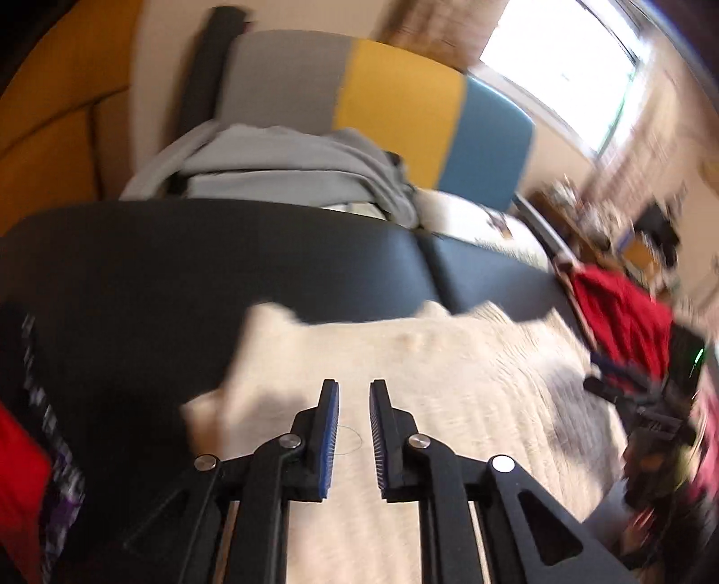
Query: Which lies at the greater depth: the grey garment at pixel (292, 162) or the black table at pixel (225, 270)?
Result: grey garment
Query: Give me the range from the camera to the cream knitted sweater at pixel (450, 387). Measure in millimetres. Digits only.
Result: 215
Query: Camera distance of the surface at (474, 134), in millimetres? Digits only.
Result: 741
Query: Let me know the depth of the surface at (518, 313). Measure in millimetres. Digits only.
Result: 358
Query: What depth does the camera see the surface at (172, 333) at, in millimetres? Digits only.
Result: 205
